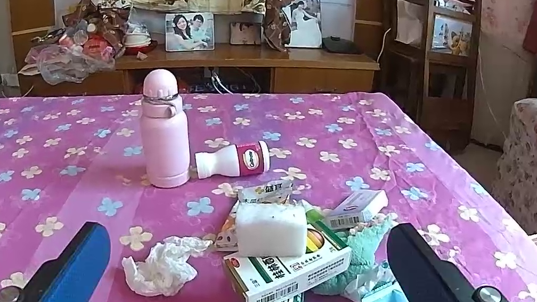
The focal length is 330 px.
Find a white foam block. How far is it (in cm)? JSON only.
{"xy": [266, 228], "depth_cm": 25.6}
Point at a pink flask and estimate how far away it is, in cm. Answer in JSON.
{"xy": [165, 120], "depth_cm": 43.4}
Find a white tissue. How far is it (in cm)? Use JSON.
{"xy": [165, 269], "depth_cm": 29.2}
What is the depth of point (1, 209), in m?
0.388
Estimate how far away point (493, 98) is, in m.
1.444
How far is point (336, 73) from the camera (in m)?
1.574
